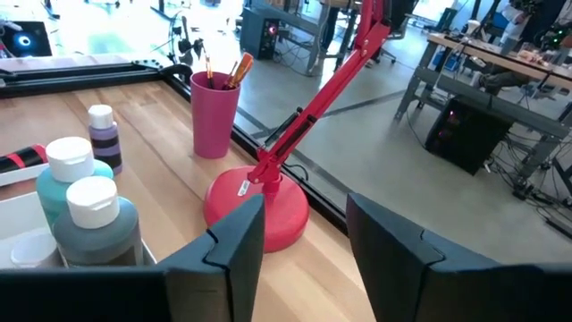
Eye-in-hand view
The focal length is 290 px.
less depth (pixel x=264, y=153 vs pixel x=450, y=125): pixel x=264, y=153
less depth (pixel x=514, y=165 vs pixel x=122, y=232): pixel x=122, y=232
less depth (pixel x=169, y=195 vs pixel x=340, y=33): pixel x=169, y=195
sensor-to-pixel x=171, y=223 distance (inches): 14.8
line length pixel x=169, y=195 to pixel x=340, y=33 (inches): 152.7
